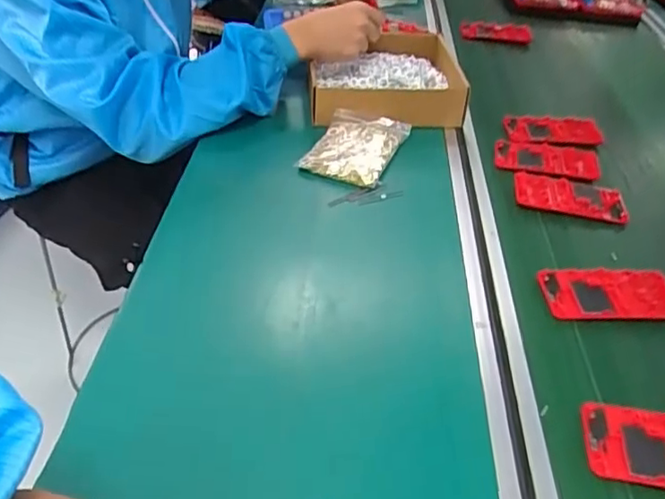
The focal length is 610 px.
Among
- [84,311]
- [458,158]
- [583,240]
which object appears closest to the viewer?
[583,240]

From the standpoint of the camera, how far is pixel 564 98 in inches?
42.22

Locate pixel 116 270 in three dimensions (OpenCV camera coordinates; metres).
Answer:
(-0.346, 0.033, 0.982)

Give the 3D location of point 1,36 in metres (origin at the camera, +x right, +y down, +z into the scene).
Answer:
(-0.392, -0.253, 0.731)

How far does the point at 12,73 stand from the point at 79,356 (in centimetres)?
87.0

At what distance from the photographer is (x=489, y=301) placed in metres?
0.540

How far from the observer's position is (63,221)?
38.03 inches

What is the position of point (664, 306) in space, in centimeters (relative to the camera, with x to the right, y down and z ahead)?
(30.3, 5.2, 55.3)

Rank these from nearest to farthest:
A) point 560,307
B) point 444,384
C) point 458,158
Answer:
point 560,307, point 458,158, point 444,384

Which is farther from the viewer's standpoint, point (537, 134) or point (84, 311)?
point (84, 311)

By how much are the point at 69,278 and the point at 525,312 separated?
1.211 meters

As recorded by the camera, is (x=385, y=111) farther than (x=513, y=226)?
Yes

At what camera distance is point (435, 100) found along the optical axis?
796 mm

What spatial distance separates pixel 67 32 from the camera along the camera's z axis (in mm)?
717

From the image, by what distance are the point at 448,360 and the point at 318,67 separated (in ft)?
1.435

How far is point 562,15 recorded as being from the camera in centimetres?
124.5

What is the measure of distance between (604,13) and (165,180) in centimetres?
97.7

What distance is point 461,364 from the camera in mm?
793

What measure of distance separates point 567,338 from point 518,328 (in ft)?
0.147

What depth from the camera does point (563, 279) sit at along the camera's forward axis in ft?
1.884

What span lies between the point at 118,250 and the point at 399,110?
0.491 meters

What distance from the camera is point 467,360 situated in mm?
790

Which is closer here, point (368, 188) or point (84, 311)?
point (368, 188)
